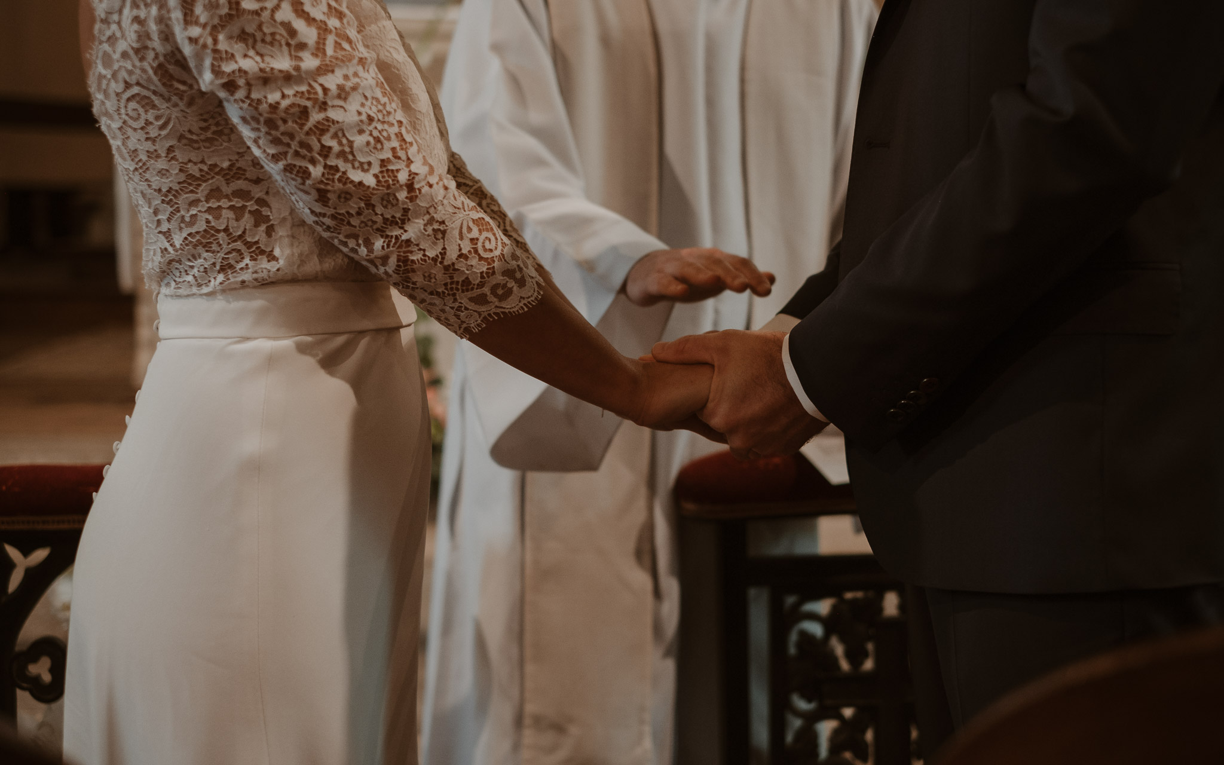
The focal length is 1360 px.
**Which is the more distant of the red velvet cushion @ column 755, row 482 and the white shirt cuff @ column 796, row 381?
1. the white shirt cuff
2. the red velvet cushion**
2.

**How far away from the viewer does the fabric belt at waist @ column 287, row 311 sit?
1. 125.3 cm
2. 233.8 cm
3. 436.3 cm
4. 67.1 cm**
1.

